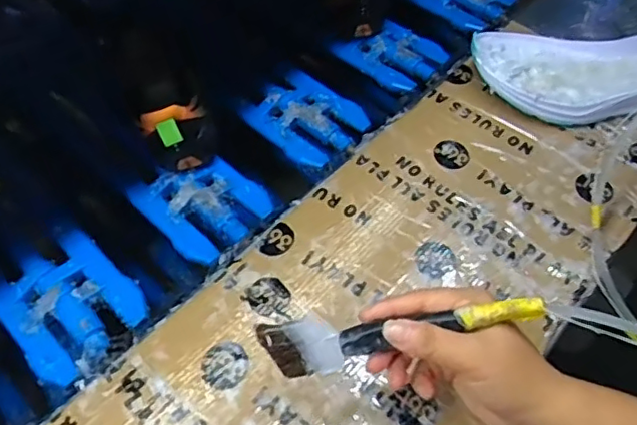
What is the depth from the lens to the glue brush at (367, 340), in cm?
37.0
